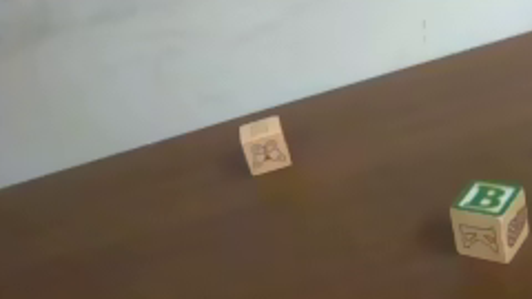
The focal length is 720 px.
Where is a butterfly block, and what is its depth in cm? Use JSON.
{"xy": [486, 211], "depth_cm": 37.1}
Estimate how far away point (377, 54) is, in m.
0.621
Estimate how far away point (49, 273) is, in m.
0.497
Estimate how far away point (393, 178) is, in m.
0.482
